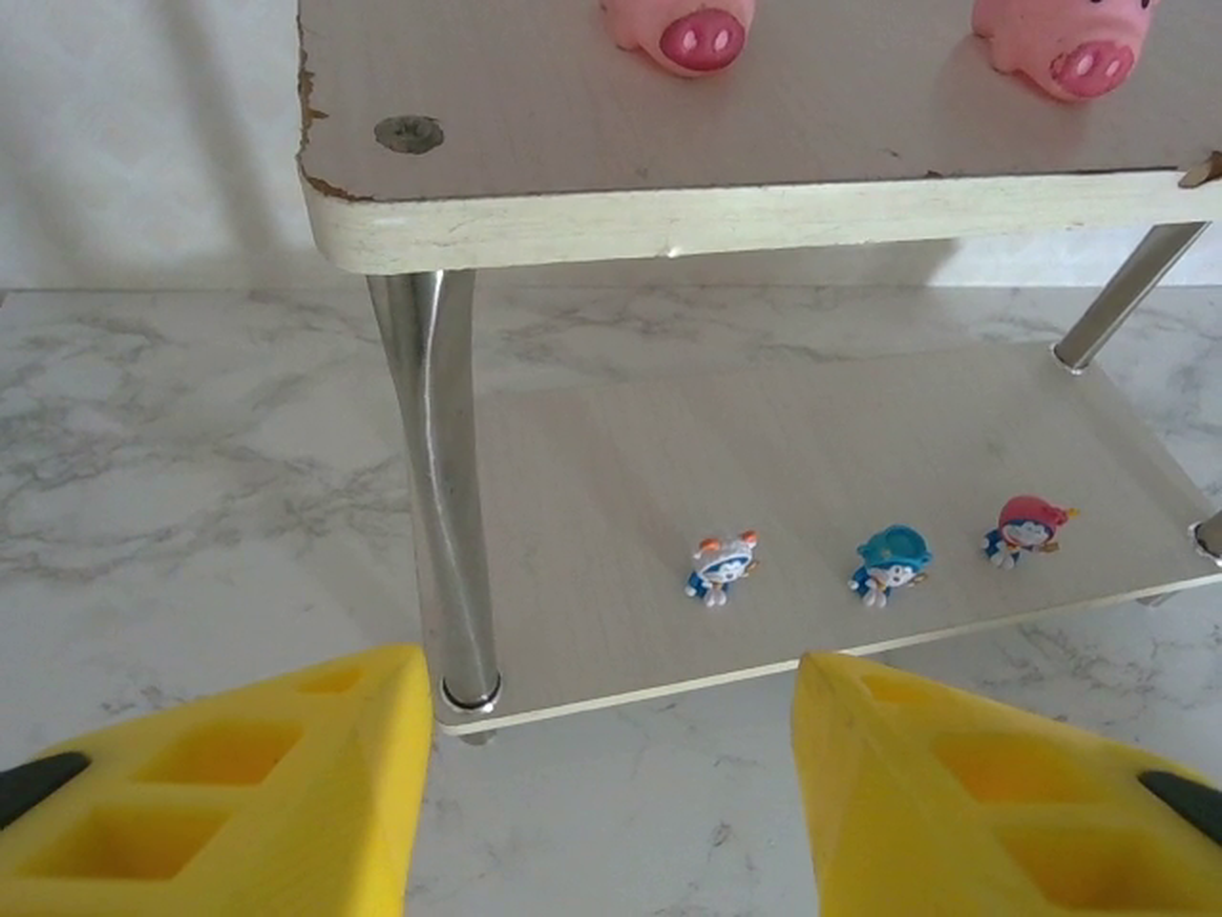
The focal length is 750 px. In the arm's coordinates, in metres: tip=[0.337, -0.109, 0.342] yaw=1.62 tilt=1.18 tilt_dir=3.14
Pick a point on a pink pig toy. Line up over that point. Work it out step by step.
Pink pig toy: pixel (1075, 46)
Where the gripper would land: below the picture
Offset right in the picture ≈ 0.096 m
Offset up in the picture ≈ 0.136 m
Picture right, in the arm's axes = (cos(yaw), sin(yaw)) = (cos(1.62), sin(1.62)) = (-0.049, 0.999)
Picture up, in the arm's axes = (-sin(yaw), cos(yaw)) = (-0.999, -0.049)
Move = offset right × picture right + offset up × picture up = 0.096 × (-0.049, 0.999) + 0.136 × (-0.999, -0.049) = (-0.141, 0.089) m
Target = tip + move = (0.337, -0.109) + (-0.141, 0.089) = (0.196, -0.020) m
Length of the move = √((-0.141)² + 0.089²) = 0.167 m
Lined up already (within 0.02 m)? 0.167 ≥ 0.02, so no
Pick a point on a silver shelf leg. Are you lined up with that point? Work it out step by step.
Silver shelf leg: pixel (422, 310)
Where the gripper would land: below the picture
Offset right in the picture ≈ -0.039 m
Offset up in the picture ≈ 0.082 m
Picture right, in the arm's axes = (cos(yaw), sin(yaw)) = (cos(1.62), sin(1.62)) = (-0.049, 0.999)
Picture up, in the arm's axes = (-sin(yaw), cos(yaw)) = (-0.999, -0.049)
Move = offset right × picture right + offset up × picture up = -0.039 × (-0.049, 0.999) + 0.082 × (-0.999, -0.049) = (-0.080, -0.043) m
Target = tip + move = (0.337, -0.109) + (-0.080, -0.043) = (0.257, -0.152) m
Length of the move = √((-0.080)² + (-0.043)²) = 0.091 m
Lined up (within 0.02 m)? 0.091 ≥ 0.02, so no
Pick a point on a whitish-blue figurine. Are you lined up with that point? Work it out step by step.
Whitish-blue figurine: pixel (898, 558)
Where the gripper would land: below the picture
Offset right in the picture ≈ 0.172 m
Offset up in the picture ≈ 0.159 m
Picture right, in the arm's axes = (cos(yaw), sin(yaw)) = (cos(1.62), sin(1.62)) = (-0.049, 0.999)
Picture up, in the arm's axes = (-sin(yaw), cos(yaw)) = (-0.999, -0.049)
Move = offset right × picture right + offset up × picture up = 0.172 × (-0.049, 0.999) + 0.159 × (-0.999, -0.049) = (-0.167, 0.164) m
Target = tip + move = (0.337, -0.109) + (-0.167, 0.164) = (0.170, 0.055) m
Length of the move = √((-0.167)² + 0.164²) = 0.234 m
Lined up (within 0.02 m)? 0.234 ≥ 0.02, so no
